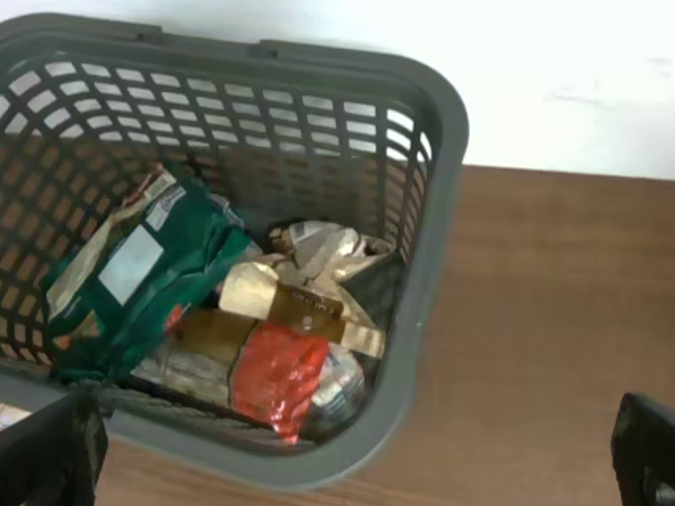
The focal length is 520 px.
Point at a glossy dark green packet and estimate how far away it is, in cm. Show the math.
Pixel: (167, 255)
Edges: (54, 358), (214, 202)
Size in pixels = sqrt((214 - 54)**2 + (358 - 202)**2) = 223 px
True size ~ 20.2 cm
Depth = focal length * true size / size in pixels = 520 * 20.2 / 223 = 47.1 cm
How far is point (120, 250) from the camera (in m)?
0.461
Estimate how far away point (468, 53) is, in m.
0.514
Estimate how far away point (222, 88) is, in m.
0.451
